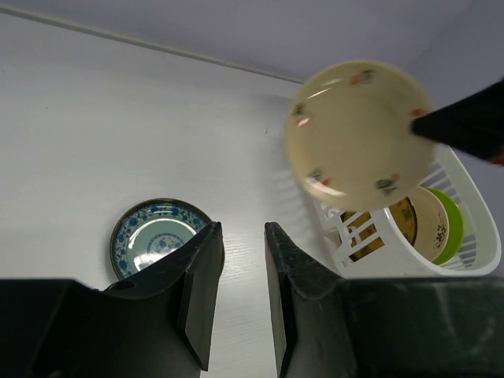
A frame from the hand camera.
[request] Should the jaws be shifted right to match up with the mustard-brown plate seen at (406, 220)?
1. No
2. Yes
[reply] 2. Yes
[request] Give me the range from the camera to the mustard-brown plate seen at (406, 220).
1. 488 millimeters
2. 901 millimeters
3. 1664 millimeters
[reply] 1. 488 millimeters
